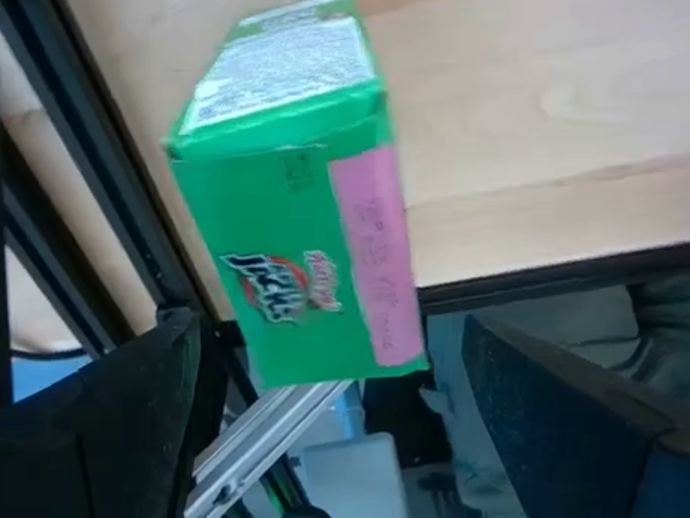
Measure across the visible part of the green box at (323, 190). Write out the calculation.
Real size ~ 3.7 cm
Edge pixels: (192, 211), (396, 179)
Size in pixels = sqrt((396 - 192)**2 + (211 - 179)**2) = 206 px
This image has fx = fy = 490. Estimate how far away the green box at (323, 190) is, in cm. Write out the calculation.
Depth = focal length * real size / size in pixels = 490 * 3.7 / 206 = 8.8 cm
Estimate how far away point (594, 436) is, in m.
0.067
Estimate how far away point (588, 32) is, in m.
0.174
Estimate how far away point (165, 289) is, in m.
0.236
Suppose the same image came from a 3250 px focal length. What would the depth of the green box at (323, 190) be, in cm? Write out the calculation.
Depth = focal length * real size / size in pixels = 3250 * 3.7 / 206 = 58.4 cm
